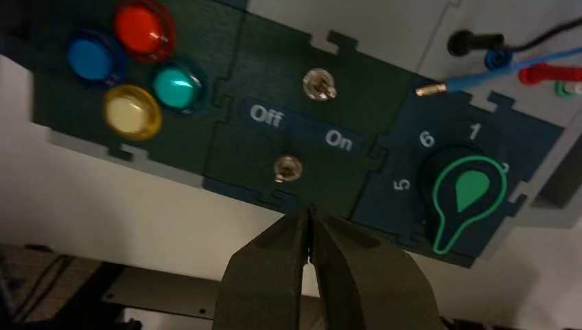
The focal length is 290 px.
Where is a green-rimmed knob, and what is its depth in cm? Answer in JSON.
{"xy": [462, 193], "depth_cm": 16.7}
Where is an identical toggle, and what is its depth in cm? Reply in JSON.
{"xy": [320, 85], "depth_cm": 16.8}
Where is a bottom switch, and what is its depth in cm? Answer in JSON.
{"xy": [287, 168], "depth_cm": 18.5}
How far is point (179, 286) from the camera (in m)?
0.349
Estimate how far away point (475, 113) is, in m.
0.172
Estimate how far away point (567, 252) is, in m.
0.277
